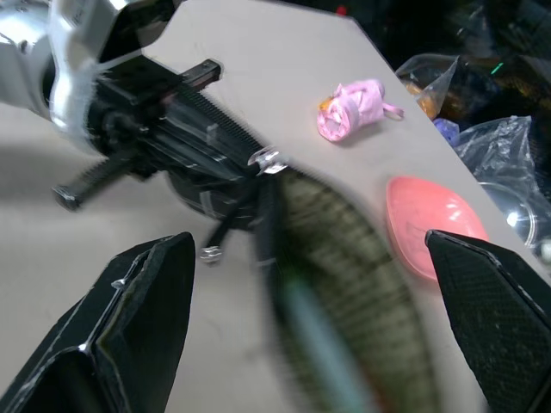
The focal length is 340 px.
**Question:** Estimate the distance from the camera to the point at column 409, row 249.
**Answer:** about 0.389 meters

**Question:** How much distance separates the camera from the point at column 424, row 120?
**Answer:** about 0.620 meters

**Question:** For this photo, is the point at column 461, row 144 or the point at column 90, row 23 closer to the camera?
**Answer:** the point at column 90, row 23

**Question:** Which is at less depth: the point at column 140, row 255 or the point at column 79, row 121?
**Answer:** the point at column 140, row 255

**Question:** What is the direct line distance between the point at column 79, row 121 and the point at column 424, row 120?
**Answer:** about 0.601 meters

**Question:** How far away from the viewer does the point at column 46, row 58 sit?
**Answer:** about 0.168 meters

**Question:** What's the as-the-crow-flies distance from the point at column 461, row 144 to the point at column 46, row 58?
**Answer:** about 0.862 meters

